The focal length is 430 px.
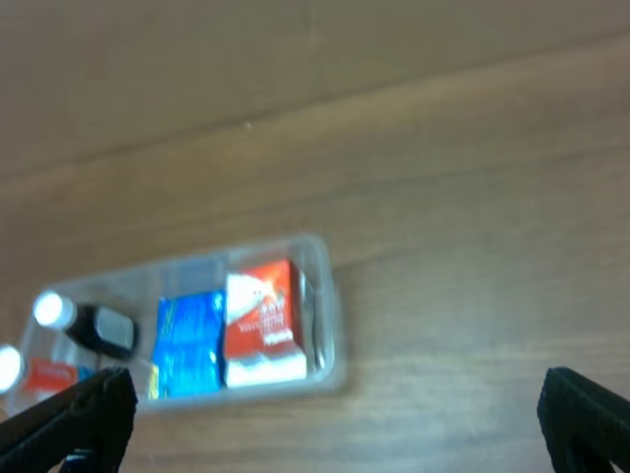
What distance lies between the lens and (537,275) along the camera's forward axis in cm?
41.6

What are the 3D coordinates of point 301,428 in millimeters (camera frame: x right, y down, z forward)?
(-13, 187, 415)

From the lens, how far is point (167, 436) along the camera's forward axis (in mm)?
451

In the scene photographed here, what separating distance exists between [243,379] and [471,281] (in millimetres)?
247

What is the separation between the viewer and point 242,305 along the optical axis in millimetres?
414

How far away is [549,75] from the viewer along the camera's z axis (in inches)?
20.57

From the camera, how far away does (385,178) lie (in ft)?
1.72

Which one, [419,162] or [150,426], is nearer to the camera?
[150,426]

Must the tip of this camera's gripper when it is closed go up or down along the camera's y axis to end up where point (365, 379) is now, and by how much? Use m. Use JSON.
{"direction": "down", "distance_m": 0.106}

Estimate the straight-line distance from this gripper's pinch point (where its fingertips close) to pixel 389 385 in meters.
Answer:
0.34

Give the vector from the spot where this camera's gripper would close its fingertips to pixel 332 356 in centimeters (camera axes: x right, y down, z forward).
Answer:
(1.5, 8.9, 34.3)

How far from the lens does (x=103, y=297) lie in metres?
0.48

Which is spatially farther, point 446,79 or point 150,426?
point 446,79

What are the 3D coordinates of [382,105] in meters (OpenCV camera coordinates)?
(0.093, -0.179, 0.579)

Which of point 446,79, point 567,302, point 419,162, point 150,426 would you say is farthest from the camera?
point 446,79

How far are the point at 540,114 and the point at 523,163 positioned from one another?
0.244ft

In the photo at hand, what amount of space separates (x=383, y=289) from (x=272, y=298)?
0.412ft

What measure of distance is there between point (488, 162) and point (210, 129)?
40.6 cm

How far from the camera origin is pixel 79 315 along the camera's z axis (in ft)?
1.47

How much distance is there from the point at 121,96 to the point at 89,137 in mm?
111

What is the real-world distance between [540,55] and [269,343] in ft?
1.63

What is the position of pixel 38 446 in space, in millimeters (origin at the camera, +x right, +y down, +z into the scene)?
(-44, 33, 69)

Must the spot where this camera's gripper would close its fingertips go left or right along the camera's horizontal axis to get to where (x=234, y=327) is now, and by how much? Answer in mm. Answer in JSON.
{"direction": "left", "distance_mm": 79}

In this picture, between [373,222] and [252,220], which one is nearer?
[373,222]

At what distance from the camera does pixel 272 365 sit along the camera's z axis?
397 millimetres

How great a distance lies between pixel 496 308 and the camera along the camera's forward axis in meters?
0.41

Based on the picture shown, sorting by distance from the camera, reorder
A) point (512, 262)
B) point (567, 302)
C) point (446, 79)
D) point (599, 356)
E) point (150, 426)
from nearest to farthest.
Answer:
point (599, 356) < point (567, 302) < point (512, 262) < point (150, 426) < point (446, 79)
